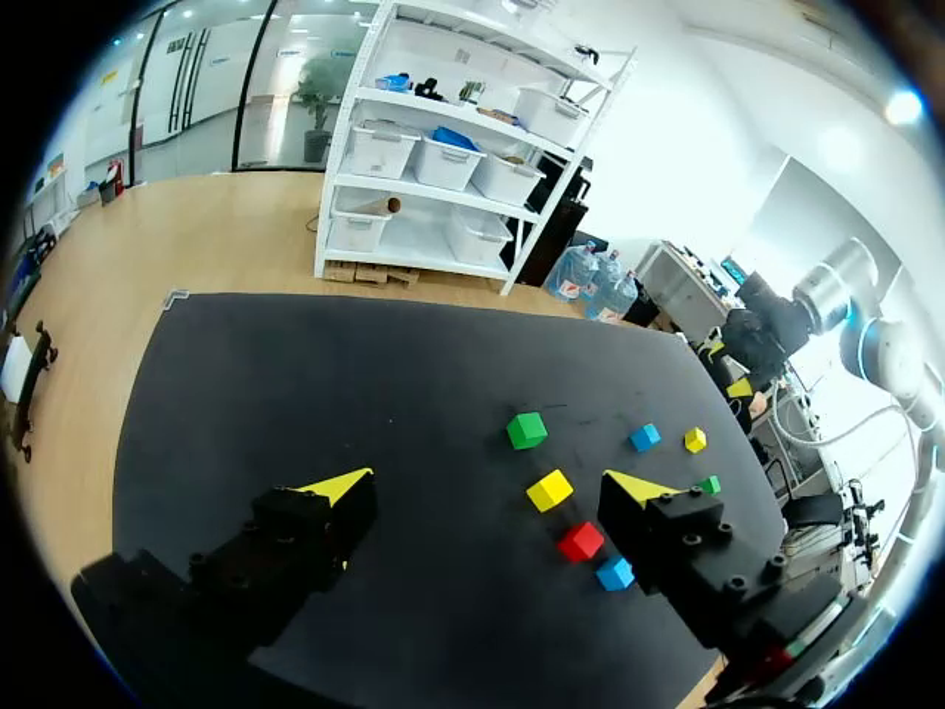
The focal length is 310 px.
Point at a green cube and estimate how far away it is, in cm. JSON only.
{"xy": [526, 429], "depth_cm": 32.6}
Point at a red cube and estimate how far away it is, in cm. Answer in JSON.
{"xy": [582, 542], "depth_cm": 25.5}
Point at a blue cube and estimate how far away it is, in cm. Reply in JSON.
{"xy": [614, 575], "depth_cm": 24.2}
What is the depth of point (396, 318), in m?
0.395
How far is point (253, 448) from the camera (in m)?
0.212
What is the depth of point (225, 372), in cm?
23.7
